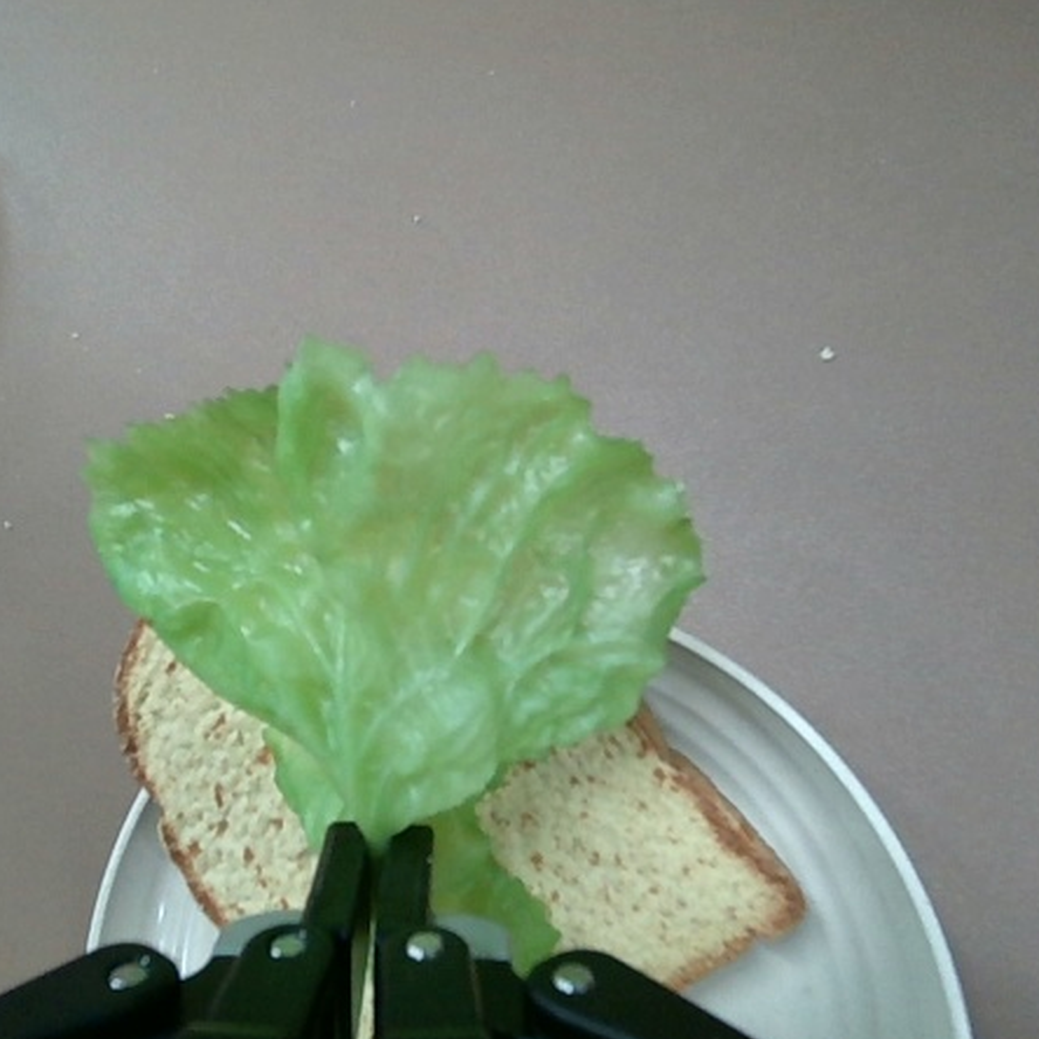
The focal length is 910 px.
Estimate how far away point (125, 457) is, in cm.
14.9
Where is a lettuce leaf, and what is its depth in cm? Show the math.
Position in the image: (394, 588)
Edge pixels: (196, 671), (618, 438)
Size in pixels = sqrt((618 - 196)^2 + (671 - 438)^2) = 482 px
Real size: about 8.1 cm
Distance = focal length * real size / size in pixels = 910 * 8.1 / 482 = 15.3 cm
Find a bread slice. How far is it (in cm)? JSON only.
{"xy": [625, 843], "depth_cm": 19.1}
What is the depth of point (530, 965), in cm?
17.3
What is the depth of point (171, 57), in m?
0.32
